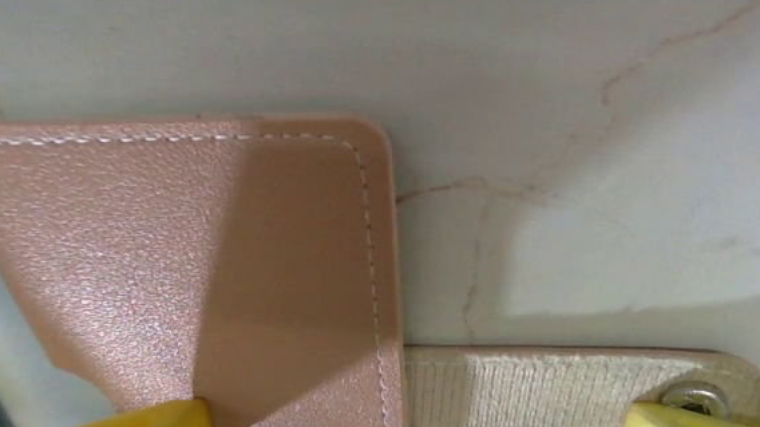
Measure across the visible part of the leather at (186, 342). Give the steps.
Real span ≈ 6.1 cm
Edges: (43, 346), (399, 337)
Span in the image = √((399 − 43)² + (346 − 337)²) = 356 px
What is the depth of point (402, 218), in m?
0.08
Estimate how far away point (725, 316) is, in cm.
8.0
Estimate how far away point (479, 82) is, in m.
0.07
